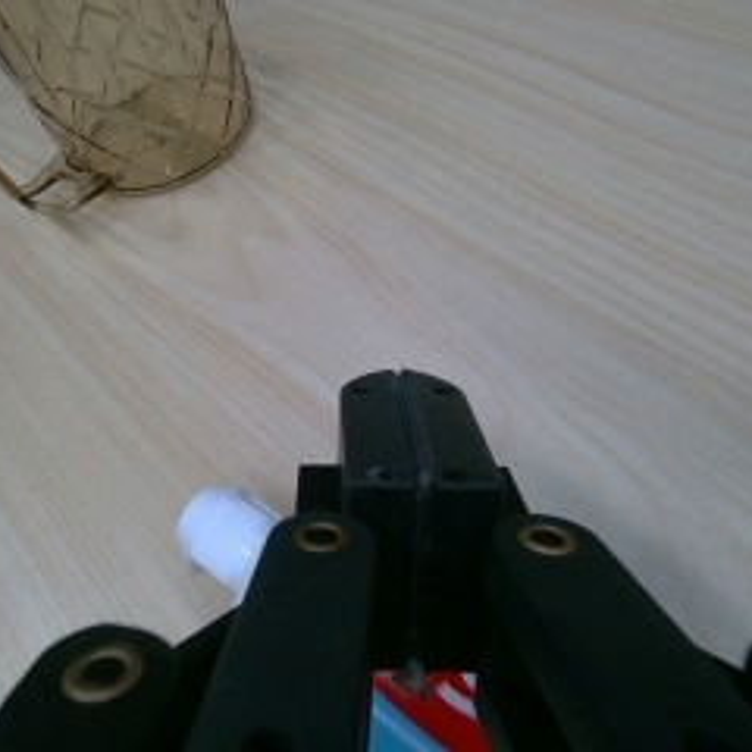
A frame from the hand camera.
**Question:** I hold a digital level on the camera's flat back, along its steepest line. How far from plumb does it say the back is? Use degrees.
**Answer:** 55°

